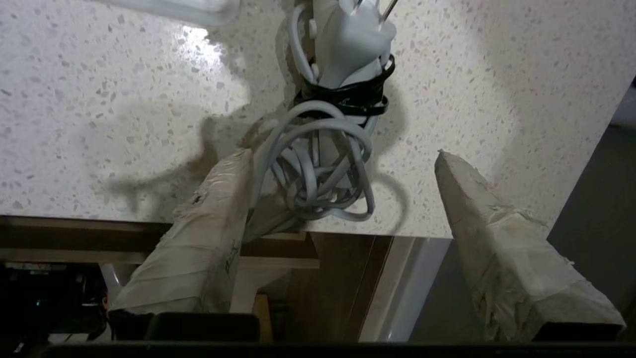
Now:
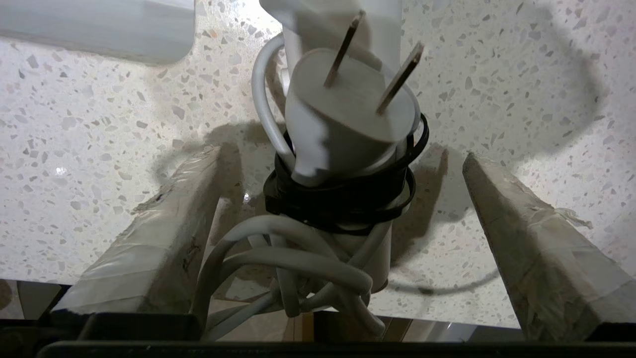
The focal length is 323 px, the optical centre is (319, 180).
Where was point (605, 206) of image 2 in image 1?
[500, 132]
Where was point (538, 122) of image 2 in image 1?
[455, 72]
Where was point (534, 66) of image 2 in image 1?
[449, 35]
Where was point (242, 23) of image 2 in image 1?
out of view
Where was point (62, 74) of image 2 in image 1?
[141, 28]
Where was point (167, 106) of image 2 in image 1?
[216, 55]
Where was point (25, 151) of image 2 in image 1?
[97, 90]
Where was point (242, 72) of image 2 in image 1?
[271, 31]
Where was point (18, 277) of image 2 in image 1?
[64, 211]
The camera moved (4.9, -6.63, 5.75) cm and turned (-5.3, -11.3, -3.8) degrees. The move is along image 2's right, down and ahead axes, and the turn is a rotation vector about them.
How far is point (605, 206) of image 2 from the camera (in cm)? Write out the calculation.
Match in image 1: (500, 132)
Lens distortion: small
Corrected for the turn = (500, 132) rotated by (5.3, 11.3, 3.8) degrees = (605, 108)
Shift in y = 108 - 206 = -98 px
Pixels from centre = 108 - 180 = -72 px
Depth = (focal length * move down - pixels from centre * move ahead) / shift = (323 * (-6.63) - (-72) * 5.75) / (-98) = (-2141.49 - (-414)) / (-98) = -1727.49 / (-98) = 17.6 cm
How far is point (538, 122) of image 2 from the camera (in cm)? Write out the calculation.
Match in image 1: (455, 72)
Lens distortion: small
Corrected for the turn = (455, 72) rotated by (5.3, 11.3, 3.8) degrees = (555, 35)
Shift in y = 35 - 122 = -87 px
Pixels from centre = 35 - 180 = -145 px
Depth = (focal length * move down - pixels from centre * move ahead) / shift = (323 * (-6.63) - (-145) * 5.75) / (-87) = (-2141.49 - (-833.75)) / (-87) = -1307.74 / (-87) = 15.0 cm
